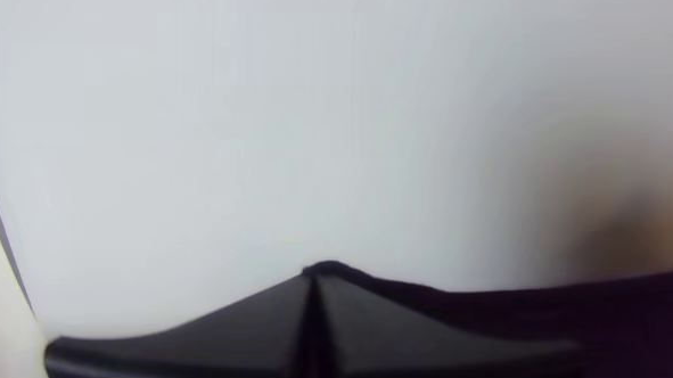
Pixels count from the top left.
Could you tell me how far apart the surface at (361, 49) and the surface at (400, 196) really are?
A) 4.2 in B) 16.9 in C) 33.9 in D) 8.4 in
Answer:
D) 8.4 in
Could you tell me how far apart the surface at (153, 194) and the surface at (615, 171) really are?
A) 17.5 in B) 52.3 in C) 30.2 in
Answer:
C) 30.2 in
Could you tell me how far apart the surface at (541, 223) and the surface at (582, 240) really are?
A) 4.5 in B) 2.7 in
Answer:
A) 4.5 in
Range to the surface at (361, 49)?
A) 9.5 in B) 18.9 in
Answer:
B) 18.9 in
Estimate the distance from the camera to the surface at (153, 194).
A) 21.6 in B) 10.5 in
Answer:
A) 21.6 in
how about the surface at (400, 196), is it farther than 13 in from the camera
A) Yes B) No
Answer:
A) Yes
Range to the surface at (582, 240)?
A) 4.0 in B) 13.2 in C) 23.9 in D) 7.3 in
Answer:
C) 23.9 in
